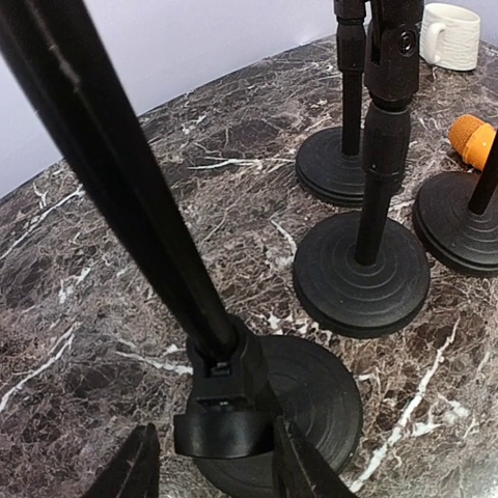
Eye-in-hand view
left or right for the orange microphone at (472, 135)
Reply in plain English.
To bring the tool in line with the orange microphone at (472, 135), nudge it right.
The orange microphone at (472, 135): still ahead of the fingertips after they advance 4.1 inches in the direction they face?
yes
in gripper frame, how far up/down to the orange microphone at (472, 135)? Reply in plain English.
The up/down move of the end effector in its own frame that lines it up with the orange microphone at (472, 135) is 3.2 inches up.
